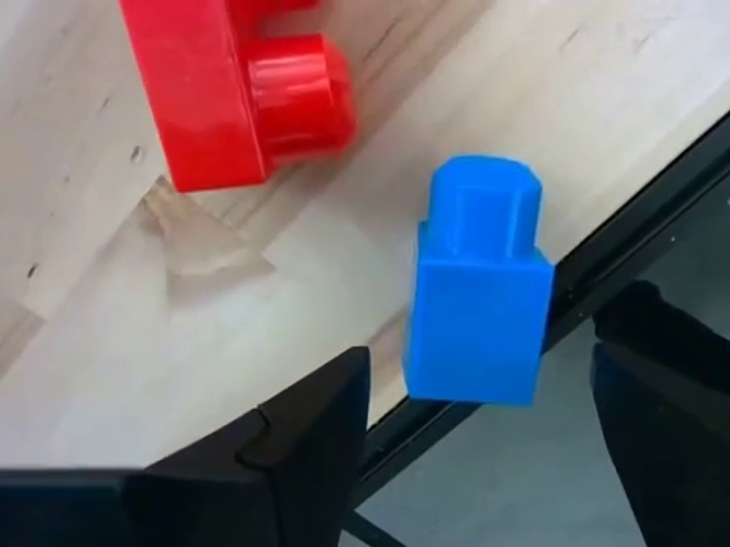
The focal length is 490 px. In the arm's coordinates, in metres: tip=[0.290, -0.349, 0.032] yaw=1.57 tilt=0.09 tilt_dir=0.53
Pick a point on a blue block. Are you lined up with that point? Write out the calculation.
Blue block: pixel (482, 294)
Going straight down, the gripper lands at: (480, 349)
Gap right in the picture ≈ 0.000 m
Gap up in the picture ≈ 0.014 m
Picture right, in the arm's axes = (cos(yaw), sin(yaw)) = (cos(1.57), sin(1.57)) = (0.001, 1.000)
Picture up, in the arm's axes = (-sin(yaw), cos(yaw)) = (-1.000, 0.001)
Move = gap right * picture right + gap up * picture up = 0.000 * (0.001, 1.000) + 0.014 * (-1.000, 0.001) = (-0.014, 0.000) m
Target = tip + move = (0.290, -0.349) + (-0.014, 0.000) = (0.276, -0.349) m
Distance to move = sqrt((-0.014)^2 + 0.000^2) = 0.014 m
Lined up (within 0.02 m)? 0.014 < 0.02, so yes
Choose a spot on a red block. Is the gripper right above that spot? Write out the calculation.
Red block: pixel (248, 91)
Going straight down, the gripper lands at: (480, 349)
Gap right in the picture ≈ -0.046 m
Gap up in the picture ≈ 0.057 m
Picture right, in the arm's axes = (cos(yaw), sin(yaw)) = (cos(1.57), sin(1.57)) = (0.001, 1.000)
Picture up, in the arm's axes = (-sin(yaw), cos(yaw)) = (-1.000, 0.001)
Move = gap right * picture right + gap up * picture up = -0.046 * (0.001, 1.000) + 0.057 * (-1.000, 0.001) = (-0.057, -0.046) m
Target = tip + move = (0.290, -0.349) + (-0.057, -0.046) = (0.233, -0.395) m
Distance to move = sqrt((-0.057)^2 + (-0.046)^2) = 0.073 m
Lined up (within 0.02 m)? 0.073 >= 0.02, so no
